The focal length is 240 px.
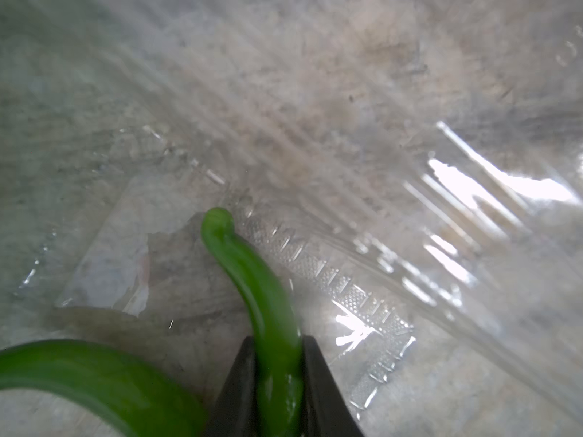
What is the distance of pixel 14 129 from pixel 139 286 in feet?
0.202

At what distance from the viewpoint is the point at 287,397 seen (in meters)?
0.075

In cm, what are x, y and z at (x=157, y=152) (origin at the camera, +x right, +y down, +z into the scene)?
(-4.6, -2.1, 8.1)

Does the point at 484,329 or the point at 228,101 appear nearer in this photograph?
the point at 228,101

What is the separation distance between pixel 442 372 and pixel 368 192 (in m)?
0.083

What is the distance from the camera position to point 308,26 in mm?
82

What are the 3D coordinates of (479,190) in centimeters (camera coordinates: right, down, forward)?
(7.5, -1.0, 10.1)

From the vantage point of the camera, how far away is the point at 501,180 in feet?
0.332

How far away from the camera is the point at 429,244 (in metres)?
0.101

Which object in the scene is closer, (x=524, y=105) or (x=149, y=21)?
(x=149, y=21)

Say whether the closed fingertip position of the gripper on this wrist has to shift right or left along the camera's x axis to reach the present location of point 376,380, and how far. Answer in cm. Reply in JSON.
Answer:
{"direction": "right", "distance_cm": 4.0}

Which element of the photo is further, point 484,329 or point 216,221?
point 484,329

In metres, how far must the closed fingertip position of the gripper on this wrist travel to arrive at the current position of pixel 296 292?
0.022

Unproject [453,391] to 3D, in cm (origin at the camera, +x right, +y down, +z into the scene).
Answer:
(7.2, 7.3, 11.5)

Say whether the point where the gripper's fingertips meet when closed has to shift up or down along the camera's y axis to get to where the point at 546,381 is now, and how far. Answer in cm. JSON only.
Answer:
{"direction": "down", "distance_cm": 2.3}

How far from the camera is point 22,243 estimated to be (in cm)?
8.0

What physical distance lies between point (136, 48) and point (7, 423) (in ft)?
0.448

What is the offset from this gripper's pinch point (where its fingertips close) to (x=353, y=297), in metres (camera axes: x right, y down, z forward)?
(0.029, -0.019, 0.004)

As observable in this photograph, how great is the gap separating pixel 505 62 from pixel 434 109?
3.1 centimetres

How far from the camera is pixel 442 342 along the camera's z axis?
4.31 inches

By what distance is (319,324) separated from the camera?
100 millimetres

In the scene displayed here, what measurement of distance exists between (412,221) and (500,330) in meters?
0.065

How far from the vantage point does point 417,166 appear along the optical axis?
9.5cm

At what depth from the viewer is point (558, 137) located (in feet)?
0.334
